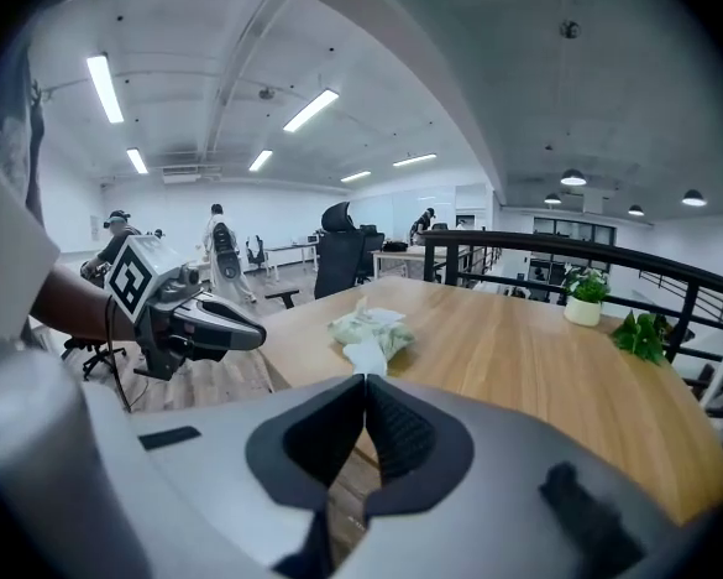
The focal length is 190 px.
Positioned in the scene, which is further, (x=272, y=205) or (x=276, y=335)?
(x=272, y=205)

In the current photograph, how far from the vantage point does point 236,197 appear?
4.602m

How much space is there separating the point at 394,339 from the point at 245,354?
182.2 centimetres

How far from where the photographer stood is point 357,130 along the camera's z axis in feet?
12.068

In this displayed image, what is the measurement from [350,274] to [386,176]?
226.53 inches

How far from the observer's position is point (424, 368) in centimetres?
34.0

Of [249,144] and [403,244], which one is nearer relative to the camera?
[403,244]

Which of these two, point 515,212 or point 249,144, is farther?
point 515,212

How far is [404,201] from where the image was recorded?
529.2 centimetres

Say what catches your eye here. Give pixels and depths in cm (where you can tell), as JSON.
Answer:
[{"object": "pack", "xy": [368, 330], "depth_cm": 37.1}, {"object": "wipe", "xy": [365, 358]}]

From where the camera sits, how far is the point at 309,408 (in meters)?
0.067

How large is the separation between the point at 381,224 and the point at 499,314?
18.710ft

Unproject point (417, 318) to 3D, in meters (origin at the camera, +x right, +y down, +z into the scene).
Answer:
(0.168, 0.088, 0.546)

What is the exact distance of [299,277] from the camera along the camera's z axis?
15.072ft

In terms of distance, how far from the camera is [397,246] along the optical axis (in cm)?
223.4

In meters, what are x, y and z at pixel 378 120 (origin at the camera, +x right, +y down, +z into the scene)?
(0.368, -3.772, 3.286)

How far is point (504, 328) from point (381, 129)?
508.2cm

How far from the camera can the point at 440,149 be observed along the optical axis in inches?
161.97
